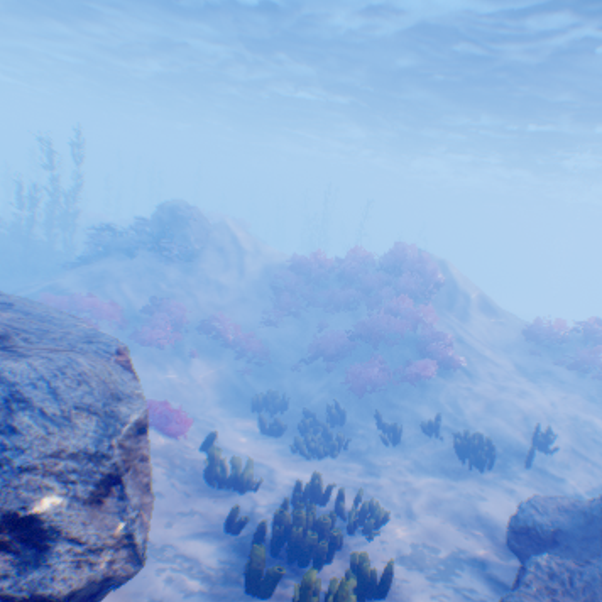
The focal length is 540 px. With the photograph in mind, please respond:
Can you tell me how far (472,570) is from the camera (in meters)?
8.05

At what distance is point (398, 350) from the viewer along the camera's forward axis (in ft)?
58.1

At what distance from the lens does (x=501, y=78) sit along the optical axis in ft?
80.0

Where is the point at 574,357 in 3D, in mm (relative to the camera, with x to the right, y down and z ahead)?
(9514, 1972, 17527)

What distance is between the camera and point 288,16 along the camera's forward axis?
2300 centimetres

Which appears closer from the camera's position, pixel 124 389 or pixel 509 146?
pixel 124 389

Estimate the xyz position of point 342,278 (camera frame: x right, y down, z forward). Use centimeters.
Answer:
(183, -87, 2232)

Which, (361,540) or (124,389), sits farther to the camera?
(361,540)

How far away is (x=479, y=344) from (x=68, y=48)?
106 feet

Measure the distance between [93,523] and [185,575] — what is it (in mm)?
3063

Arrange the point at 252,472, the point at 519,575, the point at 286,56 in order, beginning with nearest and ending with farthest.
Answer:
the point at 519,575 → the point at 252,472 → the point at 286,56

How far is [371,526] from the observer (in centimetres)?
911

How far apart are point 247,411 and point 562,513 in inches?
395

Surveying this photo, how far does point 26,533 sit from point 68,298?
1587cm

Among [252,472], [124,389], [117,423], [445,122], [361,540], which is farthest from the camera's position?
[445,122]

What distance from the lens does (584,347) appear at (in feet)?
60.2

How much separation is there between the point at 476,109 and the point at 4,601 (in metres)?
31.6

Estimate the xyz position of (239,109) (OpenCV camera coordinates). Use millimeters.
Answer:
(-4503, -15095, 45721)

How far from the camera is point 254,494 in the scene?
9972mm

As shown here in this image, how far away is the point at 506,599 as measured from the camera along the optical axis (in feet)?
19.2

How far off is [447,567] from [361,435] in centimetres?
646

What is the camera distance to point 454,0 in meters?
18.1

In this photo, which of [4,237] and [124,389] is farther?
[4,237]
